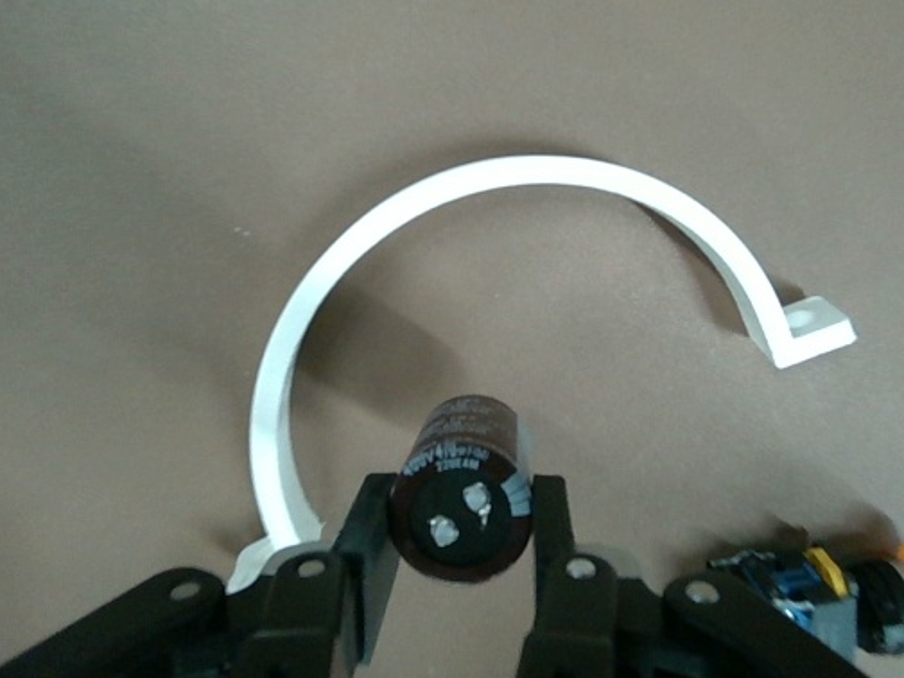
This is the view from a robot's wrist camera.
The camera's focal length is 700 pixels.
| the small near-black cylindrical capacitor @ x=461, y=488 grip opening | 3 centimeters. |
